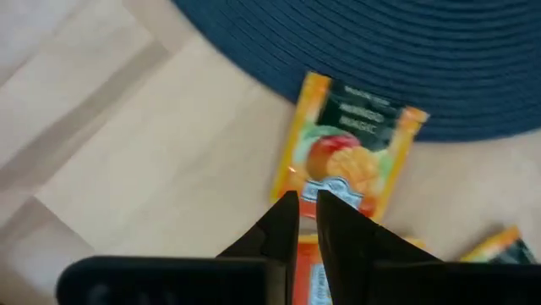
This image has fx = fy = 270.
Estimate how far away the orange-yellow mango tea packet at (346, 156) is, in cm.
16.1
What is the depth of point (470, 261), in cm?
17.1
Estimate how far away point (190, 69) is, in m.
0.147
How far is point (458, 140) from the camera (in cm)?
16.3
